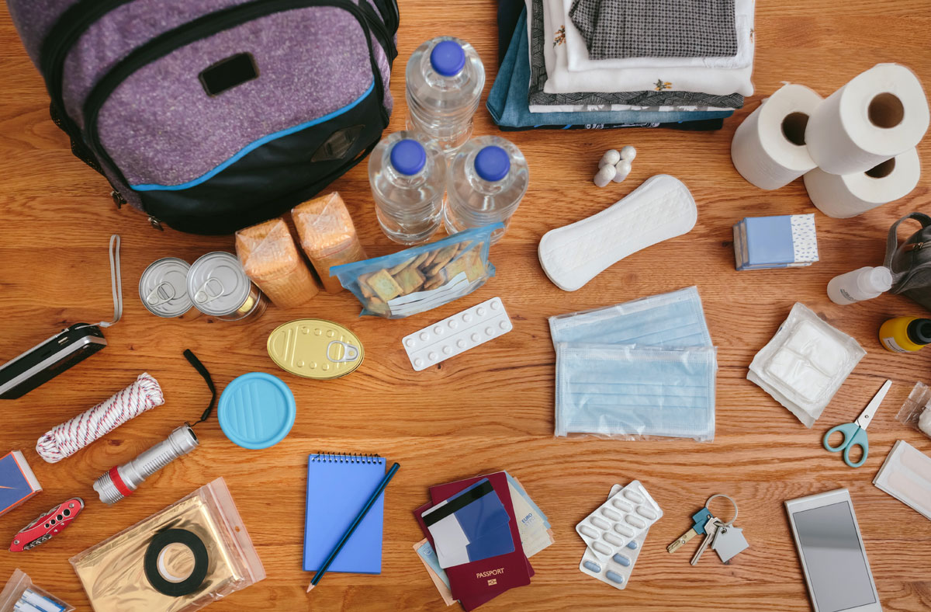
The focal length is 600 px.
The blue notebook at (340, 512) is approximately 83 mm in width.
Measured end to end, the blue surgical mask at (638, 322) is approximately 178 mm.
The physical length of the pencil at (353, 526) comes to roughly 168 mm.
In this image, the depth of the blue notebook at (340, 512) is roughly 642 mm.
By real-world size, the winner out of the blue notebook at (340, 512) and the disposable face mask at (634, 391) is the disposable face mask.
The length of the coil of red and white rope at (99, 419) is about 143 mm.
